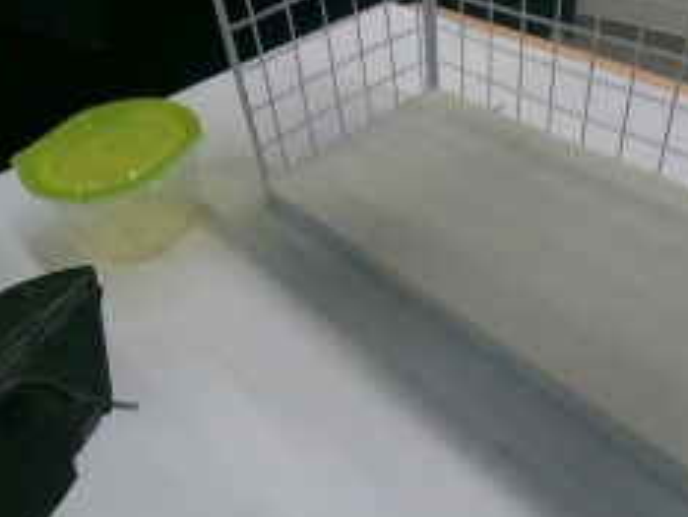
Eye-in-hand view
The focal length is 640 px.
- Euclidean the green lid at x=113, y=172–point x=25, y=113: 67.5 cm
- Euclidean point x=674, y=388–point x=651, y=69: 163.9 cm
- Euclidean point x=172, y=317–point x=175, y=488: 10.3 cm
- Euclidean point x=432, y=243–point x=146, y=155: 17.0 cm
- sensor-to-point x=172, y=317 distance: 35.3 cm
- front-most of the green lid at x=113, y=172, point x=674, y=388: Point x=674, y=388
